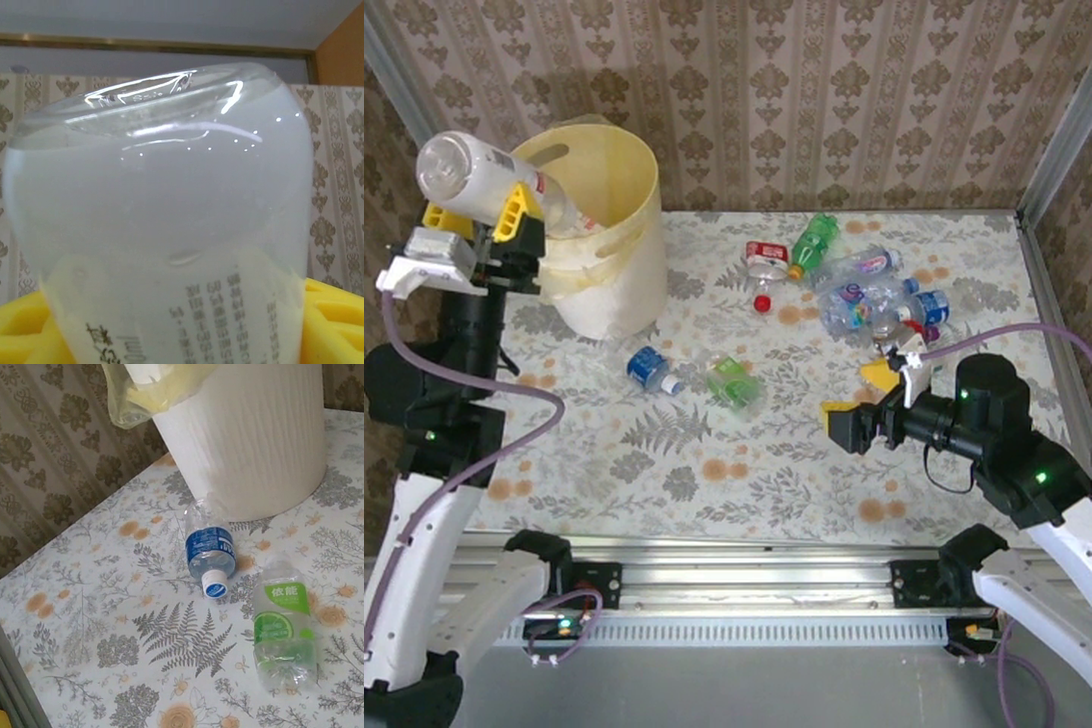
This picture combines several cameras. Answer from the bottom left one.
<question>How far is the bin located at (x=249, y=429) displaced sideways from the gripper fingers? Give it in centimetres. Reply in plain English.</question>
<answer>To line the gripper up with the bin located at (x=249, y=429), it needs to move 6.9 centimetres right.</answer>
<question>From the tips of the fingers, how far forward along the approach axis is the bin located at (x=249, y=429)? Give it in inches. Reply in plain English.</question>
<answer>The forward distance from the fingertips along the gripper's pointing direction to the bin located at (x=249, y=429) is 16.5 inches.</answer>
